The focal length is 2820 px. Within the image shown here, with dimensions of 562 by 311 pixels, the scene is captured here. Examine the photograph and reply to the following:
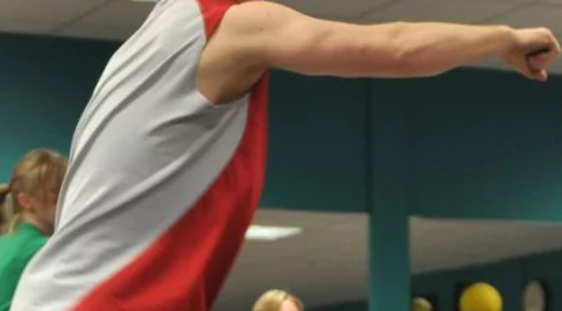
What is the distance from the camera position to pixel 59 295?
4221 mm

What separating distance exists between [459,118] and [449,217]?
554 mm

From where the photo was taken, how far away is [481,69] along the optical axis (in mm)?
15534

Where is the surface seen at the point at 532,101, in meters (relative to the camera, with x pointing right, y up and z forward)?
(1.40, 0.30, 15.75)

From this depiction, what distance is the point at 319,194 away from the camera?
14999mm

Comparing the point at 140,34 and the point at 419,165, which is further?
the point at 419,165

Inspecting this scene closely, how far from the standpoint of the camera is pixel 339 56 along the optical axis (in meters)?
4.03

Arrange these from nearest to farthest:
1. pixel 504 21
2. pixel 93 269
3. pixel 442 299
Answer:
pixel 93 269 < pixel 504 21 < pixel 442 299

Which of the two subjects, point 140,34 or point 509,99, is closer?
point 140,34

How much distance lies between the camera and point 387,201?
15188mm

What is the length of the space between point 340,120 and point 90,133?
426 inches

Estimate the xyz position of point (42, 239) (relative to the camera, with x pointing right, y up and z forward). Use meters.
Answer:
(-0.58, -0.21, 6.92)

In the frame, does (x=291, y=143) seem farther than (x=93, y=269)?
Yes

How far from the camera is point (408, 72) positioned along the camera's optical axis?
407 cm

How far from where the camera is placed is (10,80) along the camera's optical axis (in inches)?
553

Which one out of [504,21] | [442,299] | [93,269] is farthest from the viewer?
[442,299]

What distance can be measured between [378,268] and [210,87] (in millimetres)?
10916

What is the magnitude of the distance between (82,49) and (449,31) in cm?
1033

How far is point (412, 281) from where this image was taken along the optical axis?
15.2 m

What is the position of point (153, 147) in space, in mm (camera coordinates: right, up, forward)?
(-191, 12, 4223)

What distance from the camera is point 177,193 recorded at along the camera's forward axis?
4.21 metres

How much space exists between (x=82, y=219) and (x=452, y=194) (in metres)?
11.2

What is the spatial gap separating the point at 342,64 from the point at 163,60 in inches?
13.1
